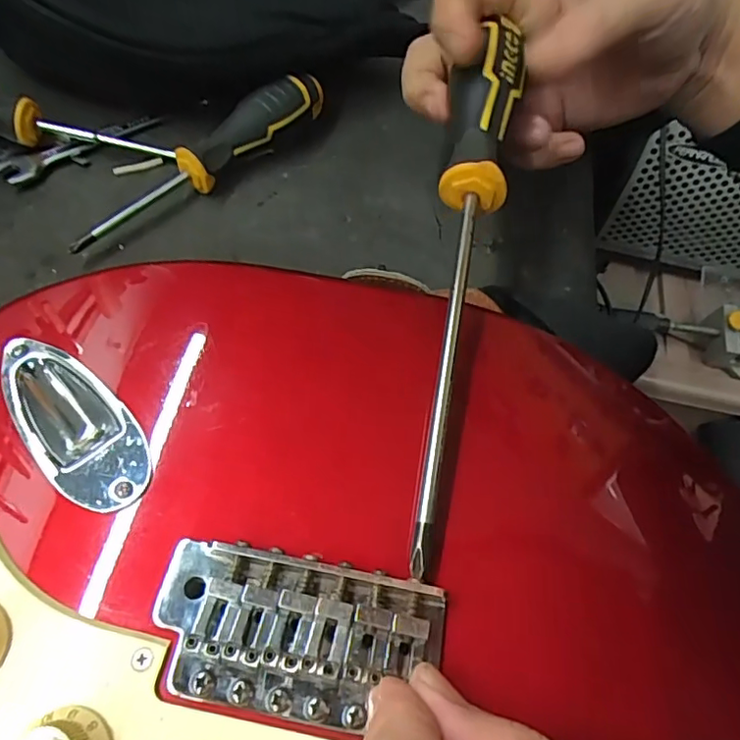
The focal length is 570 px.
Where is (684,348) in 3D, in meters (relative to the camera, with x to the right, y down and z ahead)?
(0.416, -0.028, 0.751)

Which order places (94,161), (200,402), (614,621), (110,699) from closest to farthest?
(110,699) → (614,621) → (200,402) → (94,161)

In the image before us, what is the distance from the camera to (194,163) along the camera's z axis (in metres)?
0.30

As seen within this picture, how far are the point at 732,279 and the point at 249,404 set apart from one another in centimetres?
84.0

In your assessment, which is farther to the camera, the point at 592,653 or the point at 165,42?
the point at 165,42

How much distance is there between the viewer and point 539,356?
220 mm

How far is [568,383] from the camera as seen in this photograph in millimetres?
212

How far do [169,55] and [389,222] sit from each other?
0.14 meters

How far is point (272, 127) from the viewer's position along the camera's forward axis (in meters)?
0.31

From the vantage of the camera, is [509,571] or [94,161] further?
[94,161]

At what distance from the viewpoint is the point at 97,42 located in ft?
0.93

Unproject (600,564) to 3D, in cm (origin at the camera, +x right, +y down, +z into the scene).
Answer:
(7.3, 6.2, 18.1)

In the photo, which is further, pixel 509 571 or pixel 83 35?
pixel 83 35

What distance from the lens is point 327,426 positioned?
200mm

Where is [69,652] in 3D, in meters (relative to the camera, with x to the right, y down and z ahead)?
(-0.083, 0.078, 0.157)

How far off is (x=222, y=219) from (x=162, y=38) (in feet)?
0.32

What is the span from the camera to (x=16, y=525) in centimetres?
17.3

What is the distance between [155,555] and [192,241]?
0.589ft

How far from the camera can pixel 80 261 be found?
29.0cm

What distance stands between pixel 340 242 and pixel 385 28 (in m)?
0.14

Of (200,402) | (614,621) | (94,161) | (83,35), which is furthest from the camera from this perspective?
(94,161)

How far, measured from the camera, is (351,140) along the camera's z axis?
347 mm

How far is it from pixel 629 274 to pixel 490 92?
662mm
